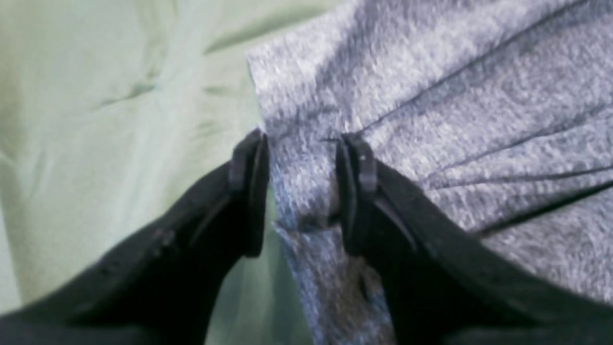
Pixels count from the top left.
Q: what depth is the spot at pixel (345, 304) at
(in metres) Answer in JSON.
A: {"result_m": 0.121}
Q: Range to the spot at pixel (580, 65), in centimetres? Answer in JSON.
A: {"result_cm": 12.9}
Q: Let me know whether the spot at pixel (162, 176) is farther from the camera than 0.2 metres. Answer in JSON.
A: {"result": false}
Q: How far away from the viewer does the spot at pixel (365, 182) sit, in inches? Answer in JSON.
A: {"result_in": 3.2}
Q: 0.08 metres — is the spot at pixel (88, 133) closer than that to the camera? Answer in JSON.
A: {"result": false}
